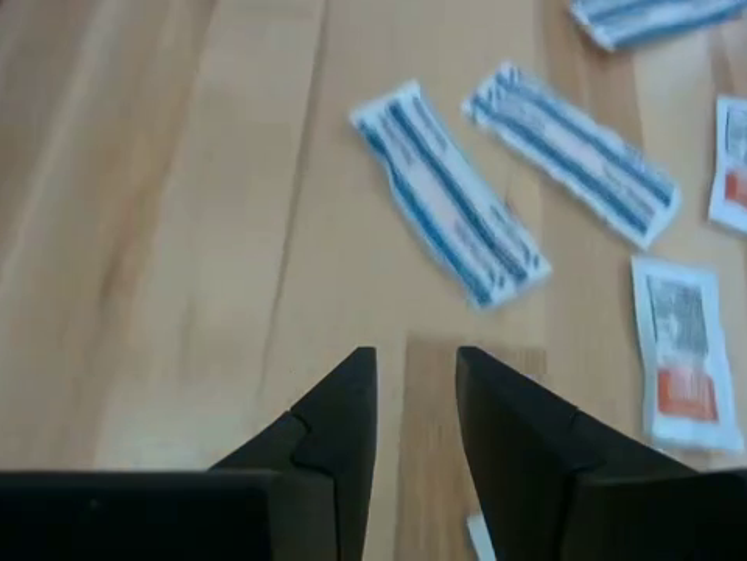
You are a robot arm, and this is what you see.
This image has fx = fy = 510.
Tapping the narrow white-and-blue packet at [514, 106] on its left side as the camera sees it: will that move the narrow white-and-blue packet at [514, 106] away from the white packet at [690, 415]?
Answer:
no
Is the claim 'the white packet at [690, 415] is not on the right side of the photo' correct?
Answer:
no
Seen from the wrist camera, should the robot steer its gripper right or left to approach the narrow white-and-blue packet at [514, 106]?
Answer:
right
